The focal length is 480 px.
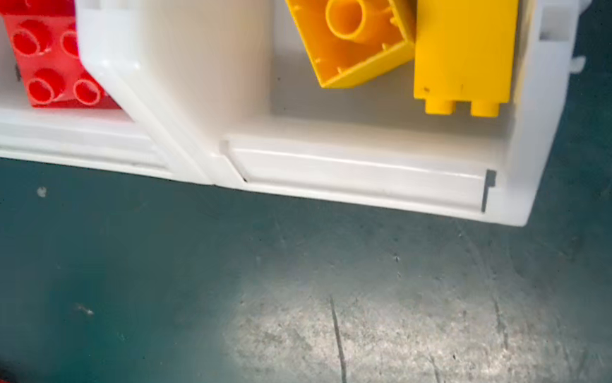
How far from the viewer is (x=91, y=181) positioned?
10.34 inches

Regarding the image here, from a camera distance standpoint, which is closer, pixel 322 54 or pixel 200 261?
pixel 322 54

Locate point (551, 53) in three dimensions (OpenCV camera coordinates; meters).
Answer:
(0.056, -0.029, 0.103)

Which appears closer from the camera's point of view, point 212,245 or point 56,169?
point 212,245

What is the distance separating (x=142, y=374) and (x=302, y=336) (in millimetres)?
99

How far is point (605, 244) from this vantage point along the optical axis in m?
0.17

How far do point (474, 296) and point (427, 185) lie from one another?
0.07 m

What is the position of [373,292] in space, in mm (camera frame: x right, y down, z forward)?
(31, 43, 213)

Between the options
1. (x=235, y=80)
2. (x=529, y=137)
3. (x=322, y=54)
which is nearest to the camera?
(x=529, y=137)

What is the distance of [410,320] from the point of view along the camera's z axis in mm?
208

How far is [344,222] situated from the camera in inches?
8.41

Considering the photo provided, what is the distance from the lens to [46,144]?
0.22 m

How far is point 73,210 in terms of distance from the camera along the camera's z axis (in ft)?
0.89

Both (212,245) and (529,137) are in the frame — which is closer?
(529,137)

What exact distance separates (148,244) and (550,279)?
0.630 feet

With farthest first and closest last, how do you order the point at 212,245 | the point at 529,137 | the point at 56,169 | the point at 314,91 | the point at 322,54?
1. the point at 56,169
2. the point at 212,245
3. the point at 314,91
4. the point at 322,54
5. the point at 529,137

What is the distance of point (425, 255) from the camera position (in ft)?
0.66

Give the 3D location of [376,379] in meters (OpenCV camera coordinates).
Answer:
(0.034, 0.084, 0.219)

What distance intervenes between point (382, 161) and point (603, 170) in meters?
0.09

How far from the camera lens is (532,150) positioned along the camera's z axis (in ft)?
0.41

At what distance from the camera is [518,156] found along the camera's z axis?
12.8 centimetres

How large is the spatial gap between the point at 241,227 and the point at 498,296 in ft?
0.40
